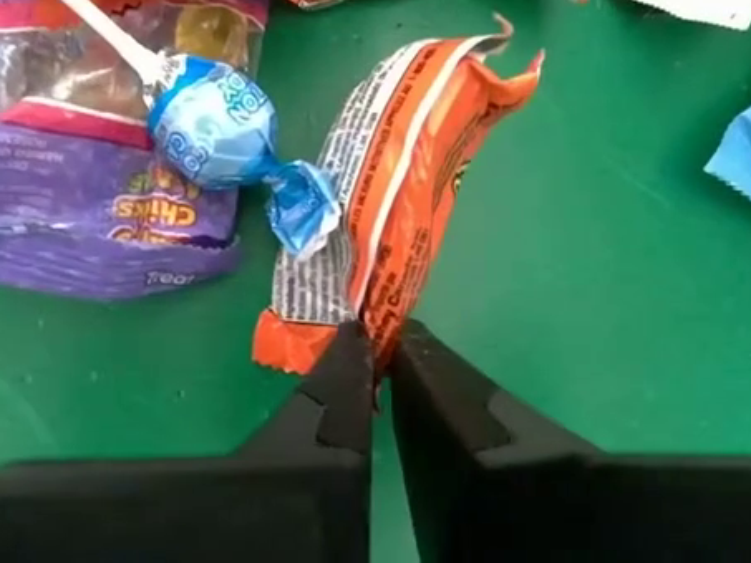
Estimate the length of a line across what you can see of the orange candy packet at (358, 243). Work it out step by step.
Physical size: about 6.9 cm
Endpoints: (290, 370), (471, 38)
Size in the image = sqrt((471 - 290)^2 + (370 - 38)^2) = 378 px
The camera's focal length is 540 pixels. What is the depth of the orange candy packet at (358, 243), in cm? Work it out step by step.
Depth = focal length * physical size / size in the image = 540 * 6.9 / 378 = 9.9 cm
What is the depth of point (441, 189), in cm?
9.9
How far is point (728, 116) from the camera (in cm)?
12.4
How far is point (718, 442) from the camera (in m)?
0.120
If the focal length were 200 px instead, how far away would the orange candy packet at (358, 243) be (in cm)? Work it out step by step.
Depth = focal length * physical size / size in the image = 200 * 6.9 / 378 = 3.7 cm
